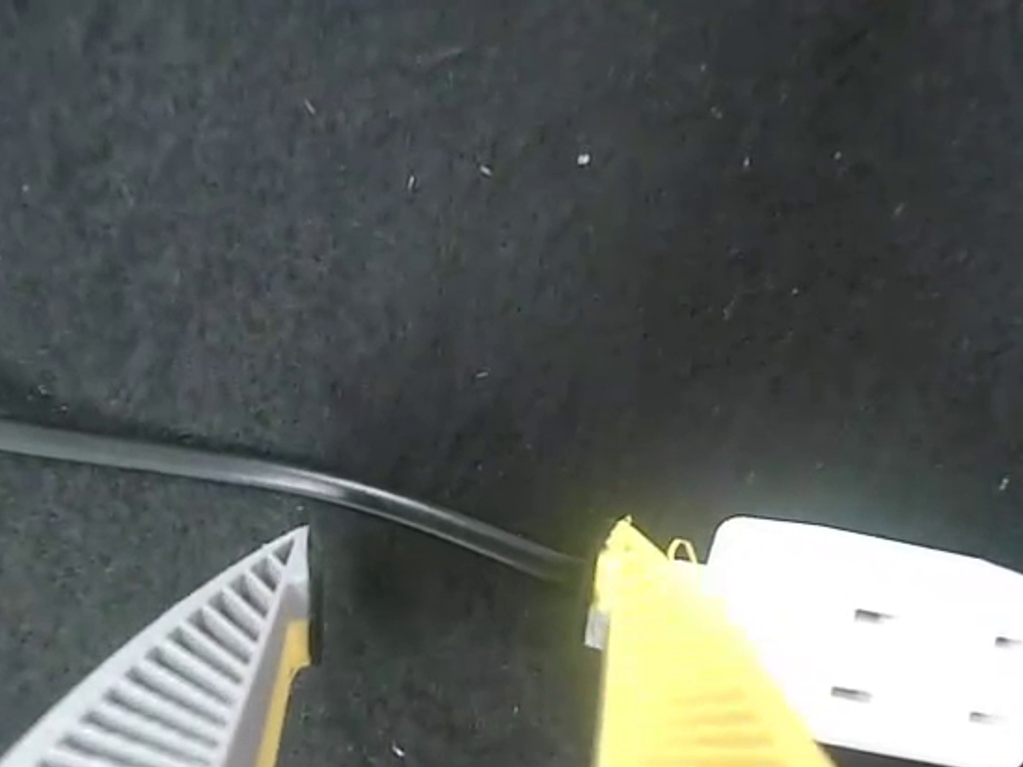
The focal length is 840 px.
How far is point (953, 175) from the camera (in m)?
0.132
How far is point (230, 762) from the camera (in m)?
0.086
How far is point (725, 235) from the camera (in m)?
0.132
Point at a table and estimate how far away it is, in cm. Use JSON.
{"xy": [485, 224], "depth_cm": 13.0}
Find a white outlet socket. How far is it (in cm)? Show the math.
Location: (876, 643)
Edges: (849, 749), (887, 540)
Size in the image = √((887 - 849)² + (749 - 540)²) = 212 px
Real size ≈ 3.1 cm
Distance = focal length × real size / size in the image = 840 × 3.1 / 212 = 12.3 cm
